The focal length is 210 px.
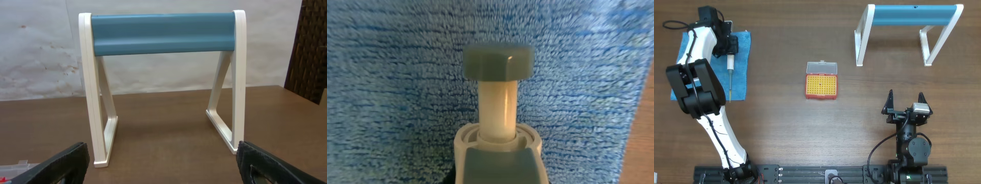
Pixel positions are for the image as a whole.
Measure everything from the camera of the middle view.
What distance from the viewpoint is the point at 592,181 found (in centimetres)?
10.8

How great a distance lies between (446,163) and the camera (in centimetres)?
10.6

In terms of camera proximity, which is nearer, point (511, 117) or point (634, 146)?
point (511, 117)

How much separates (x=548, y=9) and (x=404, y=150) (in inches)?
3.82

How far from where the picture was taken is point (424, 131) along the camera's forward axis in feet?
0.338

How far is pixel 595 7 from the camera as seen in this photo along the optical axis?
9.2 cm

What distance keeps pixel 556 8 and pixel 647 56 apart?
48 millimetres

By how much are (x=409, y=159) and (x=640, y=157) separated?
121mm

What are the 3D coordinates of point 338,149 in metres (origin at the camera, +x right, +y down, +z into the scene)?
(-0.078, 0.029, 0.105)

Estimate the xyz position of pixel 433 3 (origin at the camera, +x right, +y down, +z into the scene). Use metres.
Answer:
(-0.026, -0.040, 0.094)

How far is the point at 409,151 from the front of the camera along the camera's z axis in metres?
0.105

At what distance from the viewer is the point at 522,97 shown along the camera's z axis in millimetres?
101

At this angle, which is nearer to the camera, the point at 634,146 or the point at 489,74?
the point at 489,74

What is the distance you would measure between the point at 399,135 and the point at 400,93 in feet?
0.070

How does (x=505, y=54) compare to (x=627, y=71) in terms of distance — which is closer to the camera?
(x=505, y=54)

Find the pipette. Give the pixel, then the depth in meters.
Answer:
(499, 105), 0.073 meters

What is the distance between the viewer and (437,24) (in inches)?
3.77

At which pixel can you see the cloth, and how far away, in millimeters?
(372, 79), 100 millimeters

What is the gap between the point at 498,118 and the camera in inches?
2.92
